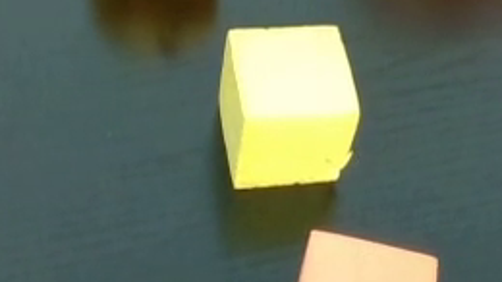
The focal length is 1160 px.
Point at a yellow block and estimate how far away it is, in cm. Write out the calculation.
Location: (290, 107)
Edges: (283, 30), (294, 184)
Size in the image = sqrt((294 - 283)^2 + (184 - 30)^2) = 154 px
True size: about 4.9 cm
Distance = focal length * true size / size in the image = 1160 * 4.9 / 154 = 36.9 cm
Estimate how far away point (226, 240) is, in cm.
35.3
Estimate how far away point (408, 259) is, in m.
0.318
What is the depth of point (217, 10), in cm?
41.7
